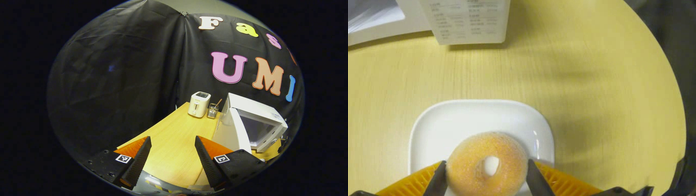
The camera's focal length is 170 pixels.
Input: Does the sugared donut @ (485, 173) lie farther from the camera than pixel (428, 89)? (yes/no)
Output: No.
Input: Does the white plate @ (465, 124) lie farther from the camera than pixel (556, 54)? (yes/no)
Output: No.
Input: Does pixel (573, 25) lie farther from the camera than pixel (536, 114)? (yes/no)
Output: Yes.
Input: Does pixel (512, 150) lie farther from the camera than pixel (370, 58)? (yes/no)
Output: No.
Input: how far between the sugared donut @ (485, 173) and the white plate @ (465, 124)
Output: 2.4 inches.
